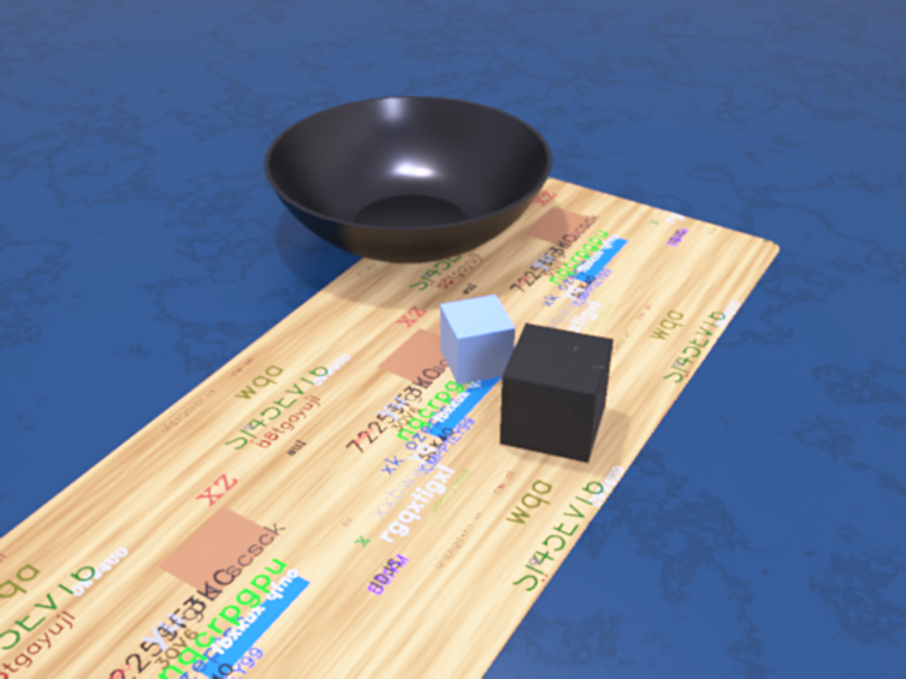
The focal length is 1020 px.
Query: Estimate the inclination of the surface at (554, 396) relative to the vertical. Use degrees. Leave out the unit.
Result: 0
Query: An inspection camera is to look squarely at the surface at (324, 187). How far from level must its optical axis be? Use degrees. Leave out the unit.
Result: 47
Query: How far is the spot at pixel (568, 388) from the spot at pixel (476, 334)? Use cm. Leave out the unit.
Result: 7.4
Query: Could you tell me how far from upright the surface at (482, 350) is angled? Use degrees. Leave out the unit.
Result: 0
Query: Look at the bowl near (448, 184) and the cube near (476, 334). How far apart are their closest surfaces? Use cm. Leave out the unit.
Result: 4.8
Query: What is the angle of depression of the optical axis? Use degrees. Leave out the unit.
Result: 37
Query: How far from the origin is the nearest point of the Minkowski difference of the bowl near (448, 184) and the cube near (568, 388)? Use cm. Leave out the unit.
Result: 8.9
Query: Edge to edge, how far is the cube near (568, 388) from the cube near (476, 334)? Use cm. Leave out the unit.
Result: 1.4
